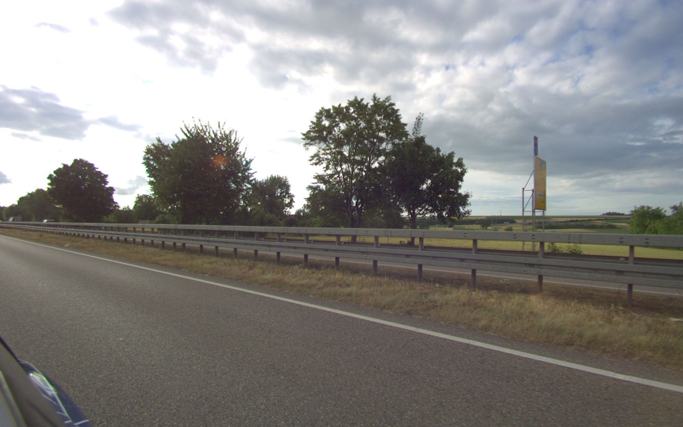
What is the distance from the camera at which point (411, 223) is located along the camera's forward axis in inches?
935

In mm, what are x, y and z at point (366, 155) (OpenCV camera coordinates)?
(1658, -3664, 23447)

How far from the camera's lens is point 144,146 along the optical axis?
41.3m

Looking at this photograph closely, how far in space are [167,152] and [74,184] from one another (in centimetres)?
4052

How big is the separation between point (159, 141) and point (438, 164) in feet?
110

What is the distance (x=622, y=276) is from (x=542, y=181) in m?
13.6

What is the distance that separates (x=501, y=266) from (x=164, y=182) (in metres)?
40.2

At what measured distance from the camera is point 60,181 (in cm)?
6839

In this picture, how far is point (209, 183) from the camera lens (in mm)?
35760

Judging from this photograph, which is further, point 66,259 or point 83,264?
point 66,259

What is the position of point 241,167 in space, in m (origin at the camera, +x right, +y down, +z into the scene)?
(-10.35, -4.68, 36.95)

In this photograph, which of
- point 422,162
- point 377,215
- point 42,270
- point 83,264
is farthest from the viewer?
point 377,215

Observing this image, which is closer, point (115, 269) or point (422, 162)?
point (115, 269)

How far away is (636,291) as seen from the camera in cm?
717

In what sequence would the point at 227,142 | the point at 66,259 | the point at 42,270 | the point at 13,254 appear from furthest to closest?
the point at 227,142 > the point at 13,254 > the point at 66,259 > the point at 42,270

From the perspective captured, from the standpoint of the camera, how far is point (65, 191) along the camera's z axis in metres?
67.4

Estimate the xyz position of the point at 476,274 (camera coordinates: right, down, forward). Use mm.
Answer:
(3459, 1507, 9182)

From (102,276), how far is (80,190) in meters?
75.1

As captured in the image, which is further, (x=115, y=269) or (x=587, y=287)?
(x=115, y=269)

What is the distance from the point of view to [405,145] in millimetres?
24450

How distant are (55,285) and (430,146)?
1976cm

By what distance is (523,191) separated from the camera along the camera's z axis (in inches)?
696

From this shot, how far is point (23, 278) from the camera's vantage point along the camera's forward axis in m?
8.92
